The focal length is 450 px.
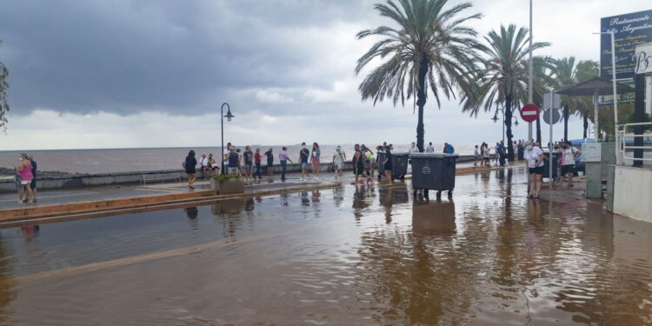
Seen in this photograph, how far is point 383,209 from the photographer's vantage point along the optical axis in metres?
11.6

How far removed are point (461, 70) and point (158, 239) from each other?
22195mm

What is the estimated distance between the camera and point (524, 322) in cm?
399

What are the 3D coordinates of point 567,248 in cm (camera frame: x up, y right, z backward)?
(-130, 367, -682)

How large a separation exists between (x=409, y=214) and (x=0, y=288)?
7.93 meters

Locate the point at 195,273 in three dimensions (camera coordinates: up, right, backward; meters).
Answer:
(-1.42, -1.68, -5.75)

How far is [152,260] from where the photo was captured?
6.55 metres

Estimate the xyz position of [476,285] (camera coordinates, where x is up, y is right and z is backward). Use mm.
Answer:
(-1376, 1693, -5031)

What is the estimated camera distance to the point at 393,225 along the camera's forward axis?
357 inches

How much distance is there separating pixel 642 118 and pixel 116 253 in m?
11.8

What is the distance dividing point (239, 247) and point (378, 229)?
2815 millimetres

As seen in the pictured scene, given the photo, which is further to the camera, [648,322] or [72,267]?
[72,267]

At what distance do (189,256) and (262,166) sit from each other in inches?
784

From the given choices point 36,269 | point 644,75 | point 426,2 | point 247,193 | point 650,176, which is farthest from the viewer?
point 426,2

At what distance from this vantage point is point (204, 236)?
8.27 meters

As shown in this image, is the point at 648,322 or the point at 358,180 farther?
the point at 358,180

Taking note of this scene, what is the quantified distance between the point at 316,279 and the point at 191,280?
1517 mm

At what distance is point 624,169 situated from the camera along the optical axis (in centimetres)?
973

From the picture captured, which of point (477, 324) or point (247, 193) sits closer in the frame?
point (477, 324)

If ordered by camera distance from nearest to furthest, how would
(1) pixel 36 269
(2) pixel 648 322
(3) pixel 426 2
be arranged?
(2) pixel 648 322
(1) pixel 36 269
(3) pixel 426 2

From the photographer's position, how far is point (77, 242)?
8.18 metres

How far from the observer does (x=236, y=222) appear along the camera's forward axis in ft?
32.7

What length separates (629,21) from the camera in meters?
32.5
